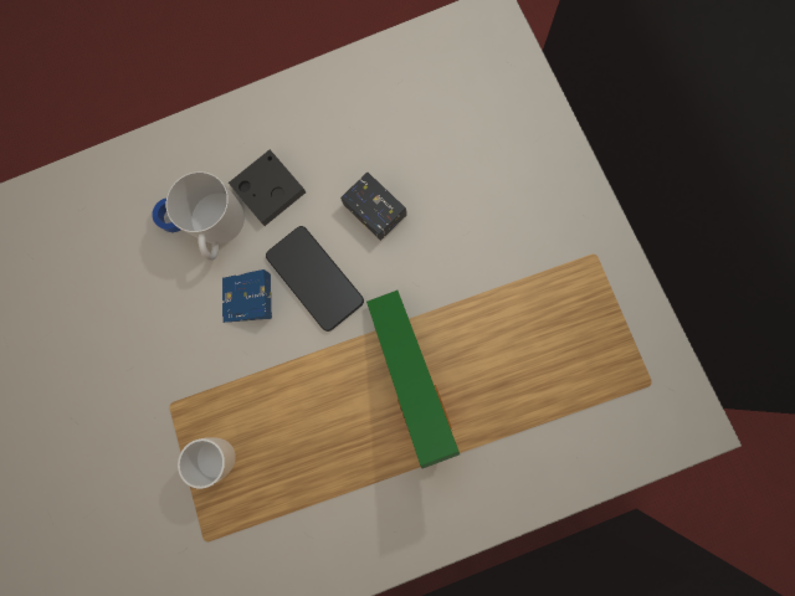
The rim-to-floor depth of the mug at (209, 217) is 0.069 m.
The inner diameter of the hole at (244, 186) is 0.019 m.
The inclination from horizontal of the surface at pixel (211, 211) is 0°.
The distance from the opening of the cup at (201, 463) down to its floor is 0.046 m.
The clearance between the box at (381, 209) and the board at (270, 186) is 0.062 m.
